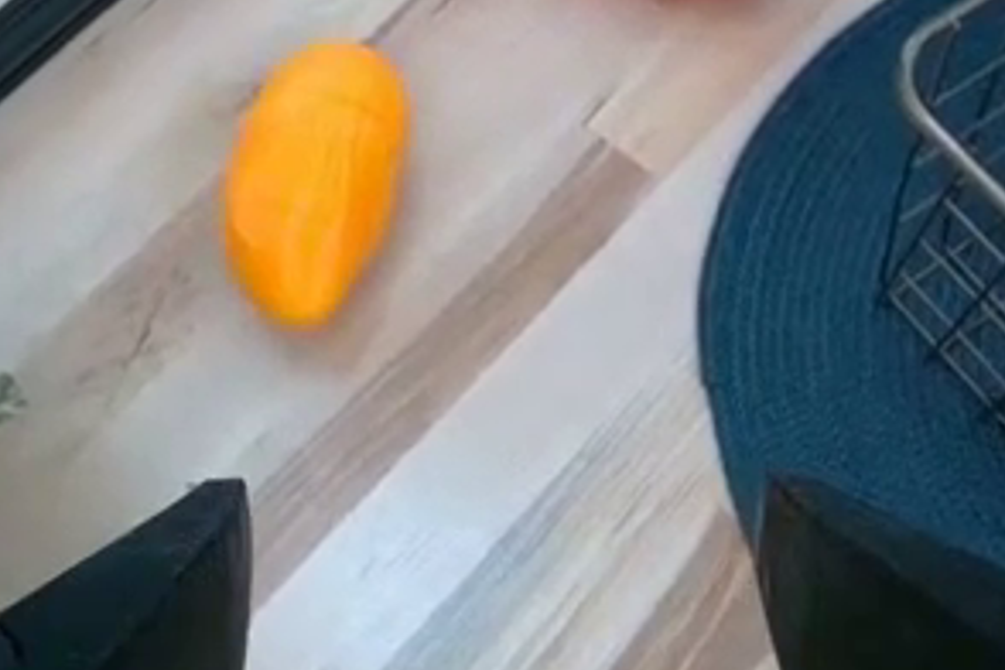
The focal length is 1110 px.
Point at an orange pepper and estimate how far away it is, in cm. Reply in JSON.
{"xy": [316, 158], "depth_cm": 37.8}
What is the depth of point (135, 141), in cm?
44.4
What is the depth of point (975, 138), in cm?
41.5
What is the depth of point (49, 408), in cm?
40.5
